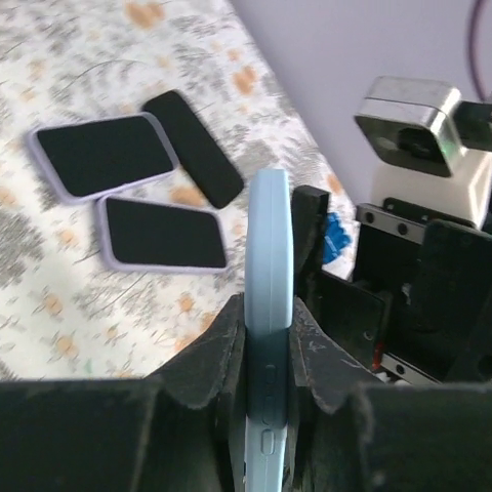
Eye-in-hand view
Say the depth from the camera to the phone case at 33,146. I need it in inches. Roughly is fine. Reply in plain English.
In this image, the depth of the phone case at 33,146 is roughly 15 inches.

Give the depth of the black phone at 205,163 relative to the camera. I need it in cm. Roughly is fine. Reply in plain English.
The distance between the lens and the black phone at 205,163 is 54 centimetres.

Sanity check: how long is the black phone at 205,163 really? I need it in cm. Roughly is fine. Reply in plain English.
Tip to tip, the black phone at 205,163 measures about 15 centimetres.

